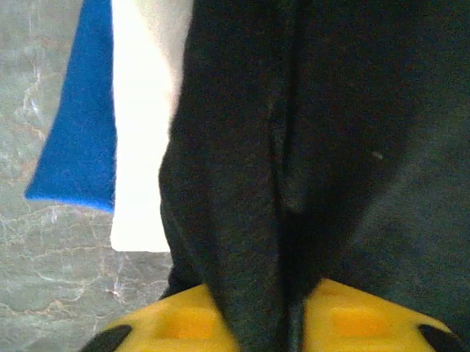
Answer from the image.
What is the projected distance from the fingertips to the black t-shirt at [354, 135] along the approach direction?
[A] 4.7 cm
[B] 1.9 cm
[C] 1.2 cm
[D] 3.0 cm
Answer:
D
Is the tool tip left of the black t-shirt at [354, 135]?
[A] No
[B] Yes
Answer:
B
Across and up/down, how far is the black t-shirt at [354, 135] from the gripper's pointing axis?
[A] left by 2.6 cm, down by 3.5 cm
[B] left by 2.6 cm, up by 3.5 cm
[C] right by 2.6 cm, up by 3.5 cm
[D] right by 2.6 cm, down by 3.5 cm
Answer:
C
